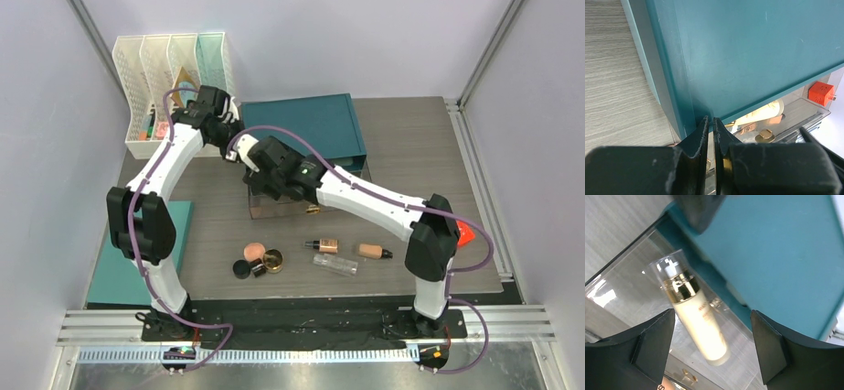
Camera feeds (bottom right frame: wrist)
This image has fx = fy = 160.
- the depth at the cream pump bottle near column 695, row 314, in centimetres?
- Somewhere near 19.8 cm.
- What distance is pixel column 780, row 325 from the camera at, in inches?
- 3.9 in or so.
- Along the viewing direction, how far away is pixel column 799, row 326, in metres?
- Looks like 0.258 m.
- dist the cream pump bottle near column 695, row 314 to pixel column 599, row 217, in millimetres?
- 211 mm
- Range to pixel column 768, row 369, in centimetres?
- It's about 9.7 cm away.
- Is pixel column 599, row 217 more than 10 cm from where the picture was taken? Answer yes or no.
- yes
